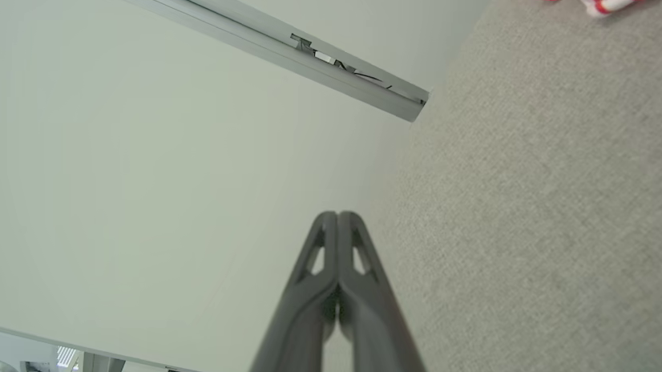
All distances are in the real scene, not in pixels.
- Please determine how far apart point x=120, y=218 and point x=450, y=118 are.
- about 77 centimeters
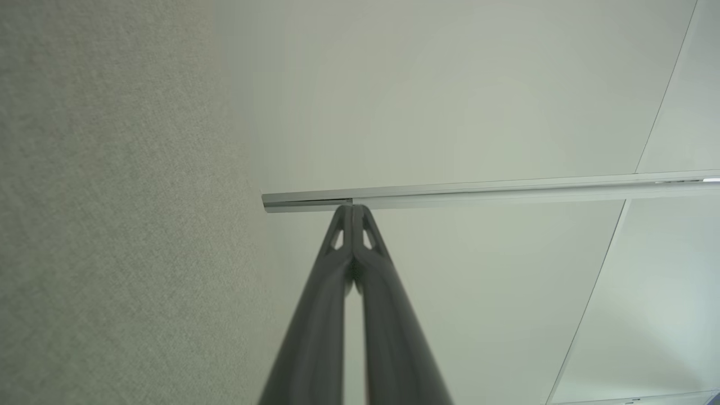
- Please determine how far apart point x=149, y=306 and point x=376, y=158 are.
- about 58 centimeters
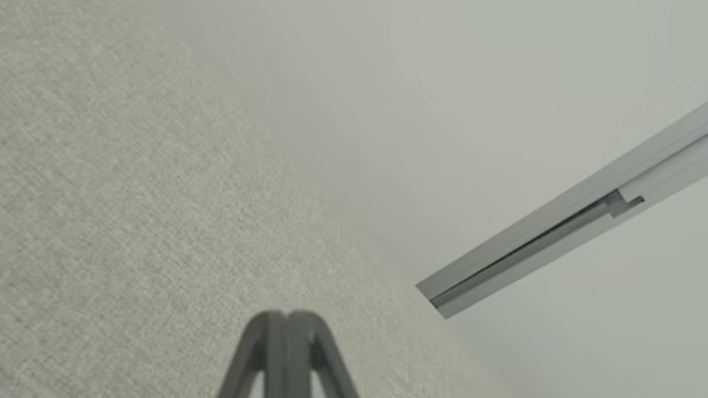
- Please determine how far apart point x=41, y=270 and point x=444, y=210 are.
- about 60 centimeters
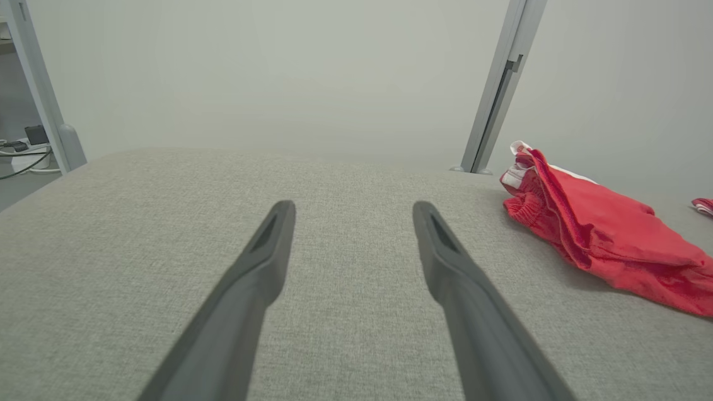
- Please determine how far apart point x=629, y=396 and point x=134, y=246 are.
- about 37 centimeters
